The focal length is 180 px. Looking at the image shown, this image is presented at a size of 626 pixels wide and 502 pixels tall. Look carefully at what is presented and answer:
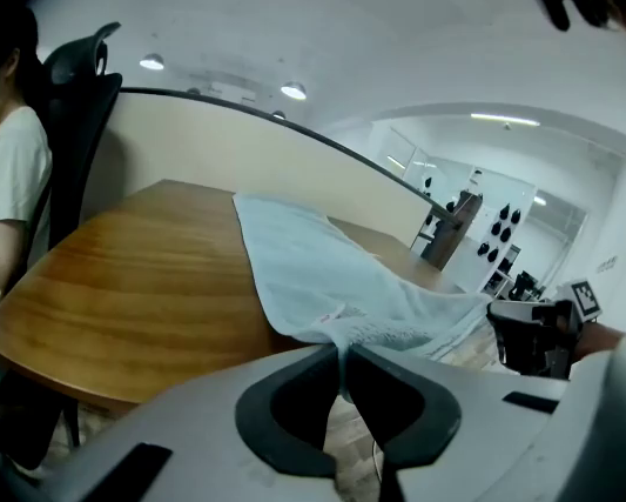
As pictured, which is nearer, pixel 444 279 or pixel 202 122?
pixel 202 122

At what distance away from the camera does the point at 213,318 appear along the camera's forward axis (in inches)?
6.30

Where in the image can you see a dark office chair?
(78,115)

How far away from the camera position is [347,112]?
3145 millimetres

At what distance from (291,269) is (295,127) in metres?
0.521

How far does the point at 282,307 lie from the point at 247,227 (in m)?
0.222

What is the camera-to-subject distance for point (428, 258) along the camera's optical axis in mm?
1237

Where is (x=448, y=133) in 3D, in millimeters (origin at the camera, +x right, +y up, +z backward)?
(2656, 2477, -2625)

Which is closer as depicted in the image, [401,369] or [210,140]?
[401,369]

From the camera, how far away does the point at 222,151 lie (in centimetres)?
50.1

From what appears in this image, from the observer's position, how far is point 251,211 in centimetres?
44.9

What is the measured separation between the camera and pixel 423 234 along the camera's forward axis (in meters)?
1.100

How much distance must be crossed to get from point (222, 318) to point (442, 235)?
4.848ft

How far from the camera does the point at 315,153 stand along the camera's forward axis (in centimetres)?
58.7

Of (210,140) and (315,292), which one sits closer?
(315,292)

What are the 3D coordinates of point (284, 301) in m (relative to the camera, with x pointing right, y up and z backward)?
(-0.033, -0.058, -0.201)

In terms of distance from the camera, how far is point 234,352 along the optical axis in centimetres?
13.7

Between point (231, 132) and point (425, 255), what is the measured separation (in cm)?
141.9
